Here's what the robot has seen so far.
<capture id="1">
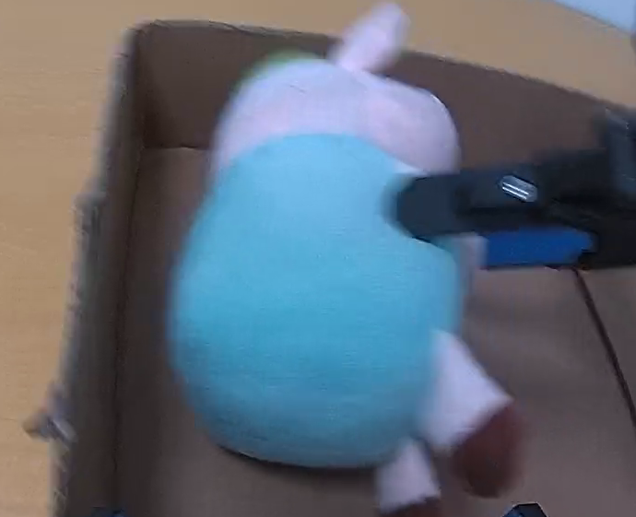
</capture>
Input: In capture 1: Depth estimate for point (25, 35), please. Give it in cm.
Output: 42.1 centimeters
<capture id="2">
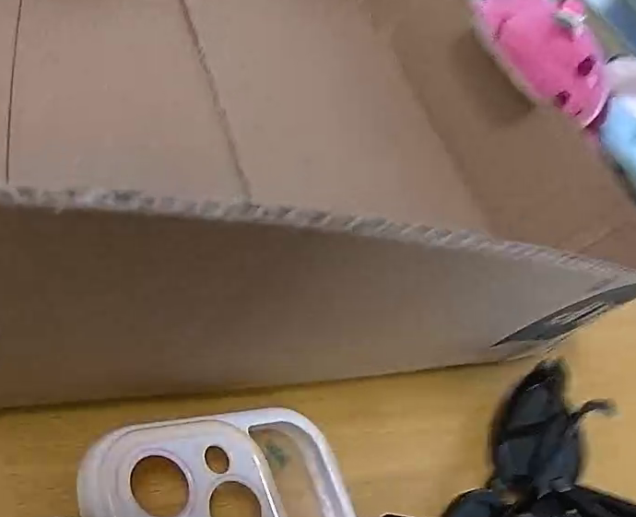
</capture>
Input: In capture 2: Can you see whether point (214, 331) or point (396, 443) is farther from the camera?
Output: Point (396, 443)
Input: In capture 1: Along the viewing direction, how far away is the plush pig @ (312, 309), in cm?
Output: 17.7 centimeters
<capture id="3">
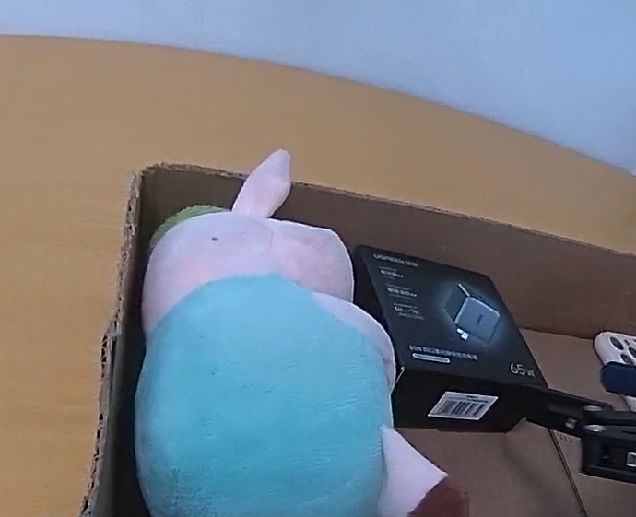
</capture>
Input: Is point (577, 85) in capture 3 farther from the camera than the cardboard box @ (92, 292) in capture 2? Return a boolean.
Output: True
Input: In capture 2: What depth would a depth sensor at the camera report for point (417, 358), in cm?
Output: 19.2 centimeters
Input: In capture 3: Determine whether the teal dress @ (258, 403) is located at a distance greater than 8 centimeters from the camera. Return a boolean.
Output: True
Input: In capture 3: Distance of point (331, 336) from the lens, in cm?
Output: 19.1 centimeters
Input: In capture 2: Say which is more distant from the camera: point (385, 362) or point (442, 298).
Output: Point (385, 362)
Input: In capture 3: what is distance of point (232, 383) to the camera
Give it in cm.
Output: 16.9 centimeters
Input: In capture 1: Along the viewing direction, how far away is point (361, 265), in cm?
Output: 18.0 centimeters
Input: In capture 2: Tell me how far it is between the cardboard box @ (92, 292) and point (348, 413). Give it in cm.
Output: 12.0 centimeters
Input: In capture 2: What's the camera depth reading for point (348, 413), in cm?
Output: 18.6 centimeters
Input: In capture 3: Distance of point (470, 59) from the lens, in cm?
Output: 83.5 centimeters
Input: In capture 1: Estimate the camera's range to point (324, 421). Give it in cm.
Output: 18.4 centimeters
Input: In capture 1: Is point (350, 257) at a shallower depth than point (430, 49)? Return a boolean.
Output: True
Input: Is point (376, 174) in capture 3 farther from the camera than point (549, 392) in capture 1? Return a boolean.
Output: True
